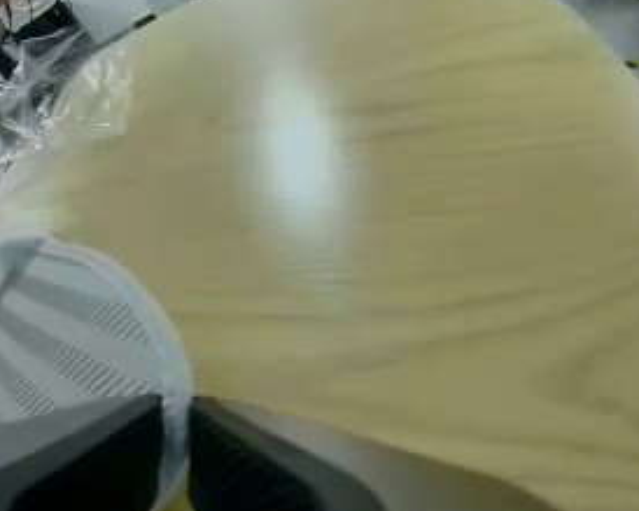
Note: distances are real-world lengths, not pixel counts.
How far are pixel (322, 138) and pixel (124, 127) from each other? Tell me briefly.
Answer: I'd say 20.5 centimetres.
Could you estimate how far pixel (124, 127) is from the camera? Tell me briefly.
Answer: Roughly 27.9 centimetres.
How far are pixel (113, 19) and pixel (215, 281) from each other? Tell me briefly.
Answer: Best guess: 376.1 centimetres.
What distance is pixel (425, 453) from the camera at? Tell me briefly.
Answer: Around 11.0 centimetres.
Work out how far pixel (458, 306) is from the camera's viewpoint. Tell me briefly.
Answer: Estimated at 13.2 centimetres.
